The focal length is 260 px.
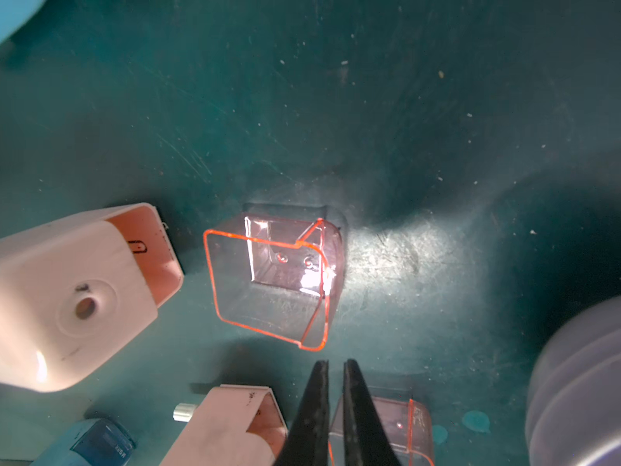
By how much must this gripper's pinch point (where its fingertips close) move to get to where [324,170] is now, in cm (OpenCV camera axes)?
(0.1, -7.8, 3.1)

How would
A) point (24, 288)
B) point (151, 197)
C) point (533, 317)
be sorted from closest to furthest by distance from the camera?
1. point (24, 288)
2. point (533, 317)
3. point (151, 197)

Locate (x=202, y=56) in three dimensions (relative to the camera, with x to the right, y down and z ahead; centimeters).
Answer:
(-5.0, -7.7, 12.4)

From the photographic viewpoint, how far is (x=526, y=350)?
0.13 meters

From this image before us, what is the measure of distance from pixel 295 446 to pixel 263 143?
11.3 centimetres

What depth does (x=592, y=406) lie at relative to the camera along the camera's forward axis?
75mm

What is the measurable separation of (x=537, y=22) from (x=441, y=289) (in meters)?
0.11

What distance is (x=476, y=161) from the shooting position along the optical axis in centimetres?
10.7

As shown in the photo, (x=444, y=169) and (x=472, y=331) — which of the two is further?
(x=472, y=331)

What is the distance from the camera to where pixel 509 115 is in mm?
98

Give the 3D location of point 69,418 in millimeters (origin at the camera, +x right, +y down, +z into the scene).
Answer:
(-283, 204, 327)

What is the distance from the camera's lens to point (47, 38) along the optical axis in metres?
0.14

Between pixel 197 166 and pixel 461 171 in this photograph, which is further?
pixel 197 166

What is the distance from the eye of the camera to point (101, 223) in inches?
5.01

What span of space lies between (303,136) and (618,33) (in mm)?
118

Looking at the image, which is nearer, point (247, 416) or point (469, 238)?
point (469, 238)

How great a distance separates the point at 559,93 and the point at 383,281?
0.338 feet

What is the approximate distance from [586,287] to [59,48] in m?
0.28

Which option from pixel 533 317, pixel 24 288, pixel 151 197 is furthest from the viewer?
pixel 151 197

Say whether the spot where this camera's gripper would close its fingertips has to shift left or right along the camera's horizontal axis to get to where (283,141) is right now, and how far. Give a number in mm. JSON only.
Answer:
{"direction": "left", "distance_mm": 19}

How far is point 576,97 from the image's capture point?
0.297 ft

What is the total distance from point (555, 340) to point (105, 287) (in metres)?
0.20

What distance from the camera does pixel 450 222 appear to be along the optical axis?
4.68 inches

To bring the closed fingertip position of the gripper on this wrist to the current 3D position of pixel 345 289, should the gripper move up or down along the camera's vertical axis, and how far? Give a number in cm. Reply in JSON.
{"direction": "up", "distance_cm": 2.0}

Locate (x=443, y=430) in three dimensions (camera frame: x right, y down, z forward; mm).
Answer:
(89, 122, 169)

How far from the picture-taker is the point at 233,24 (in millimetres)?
115

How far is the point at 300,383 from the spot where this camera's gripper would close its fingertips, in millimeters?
109
